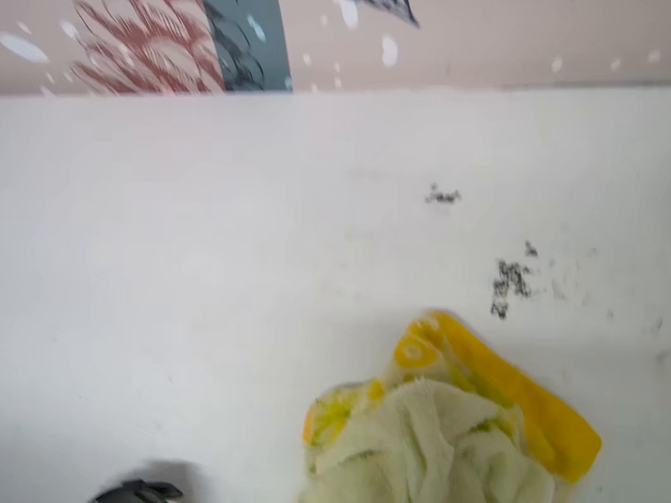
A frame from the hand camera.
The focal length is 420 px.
(1) Is the camera more than 20 cm away from the surface at [365, 44]? Answer yes or no.
Solution: Yes.
(2) Say the depth of the surface at [276, 281]. (in centimeters)
Solution: 34.5
(3) What's the z-distance of the surface at [478, 285] from the camera (centimeters)?
Solution: 32.7
(4) please estimate depth for the surface at [438, 205]
(in centimeters)
Solution: 37.6
(5) So which is further, the surface at [124, 244] or the surface at [163, 435]?
Solution: surface at [124, 244]
(6) Using depth, how far is the surface at [478, 285] from the surface at [276, 281] (centimeters)?
Solution: 15.5
